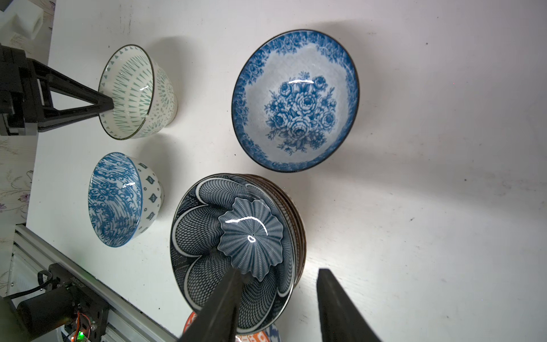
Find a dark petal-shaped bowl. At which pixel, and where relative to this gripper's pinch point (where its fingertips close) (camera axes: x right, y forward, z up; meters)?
(236, 236), offset (-0.038, 0.094, -0.011)

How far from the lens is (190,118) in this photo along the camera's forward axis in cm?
28.2

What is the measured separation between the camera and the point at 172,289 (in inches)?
11.26

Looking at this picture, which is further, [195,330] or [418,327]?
[418,327]

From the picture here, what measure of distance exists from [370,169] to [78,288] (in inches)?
21.14

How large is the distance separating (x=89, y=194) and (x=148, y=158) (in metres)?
0.087

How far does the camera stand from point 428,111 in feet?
0.573

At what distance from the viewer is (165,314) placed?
0.290m

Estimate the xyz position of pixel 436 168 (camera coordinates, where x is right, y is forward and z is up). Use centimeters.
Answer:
(14.5, 17.1, 0.1)

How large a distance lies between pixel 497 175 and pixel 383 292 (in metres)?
0.134

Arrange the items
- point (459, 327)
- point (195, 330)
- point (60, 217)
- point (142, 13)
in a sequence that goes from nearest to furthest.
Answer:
point (195, 330) < point (459, 327) < point (142, 13) < point (60, 217)

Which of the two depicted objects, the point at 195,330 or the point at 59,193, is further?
the point at 59,193

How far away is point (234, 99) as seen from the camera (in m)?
0.189

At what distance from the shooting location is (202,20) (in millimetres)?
281

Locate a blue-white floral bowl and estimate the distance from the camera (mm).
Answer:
(296, 100), 212 mm

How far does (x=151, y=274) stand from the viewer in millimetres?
304

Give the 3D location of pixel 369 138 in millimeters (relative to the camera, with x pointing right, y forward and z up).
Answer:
(95, 192, 29)

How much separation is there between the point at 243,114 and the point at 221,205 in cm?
8.7

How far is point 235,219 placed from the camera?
0.189 m
